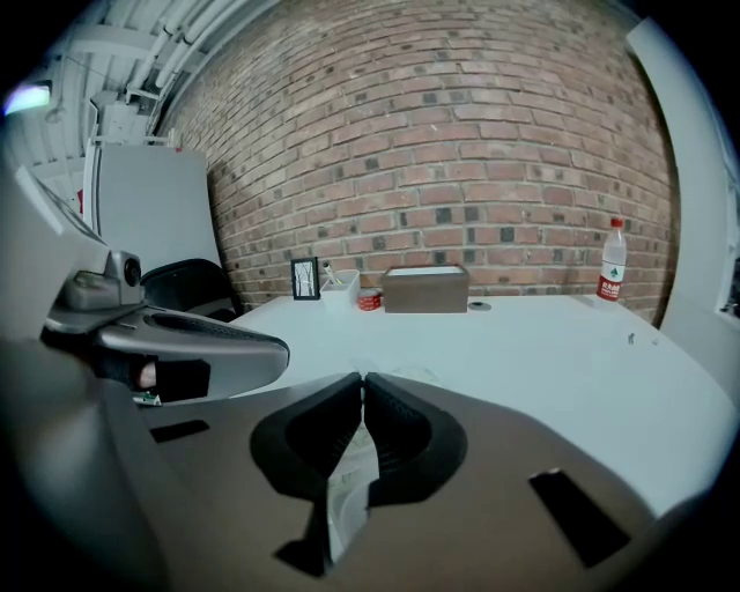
Of point (445, 364) and point (464, 405), the one nearer the lens is point (464, 405).
The range from the camera to point (400, 191) is 44cm.
The scene depth at point (331, 331) is 39cm.
The camera sees point (421, 222) at a depth of 45cm.
Point (474, 386) appears at a camera distance of 20cm.
